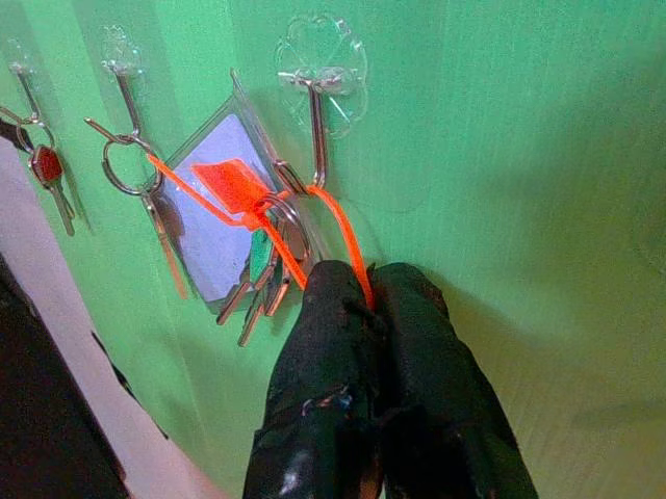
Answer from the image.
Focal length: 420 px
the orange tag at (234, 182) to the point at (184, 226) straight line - 4.7 cm
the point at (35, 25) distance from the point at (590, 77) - 18.9 cm
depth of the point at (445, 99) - 8.2 cm
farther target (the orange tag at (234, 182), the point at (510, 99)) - the orange tag at (234, 182)
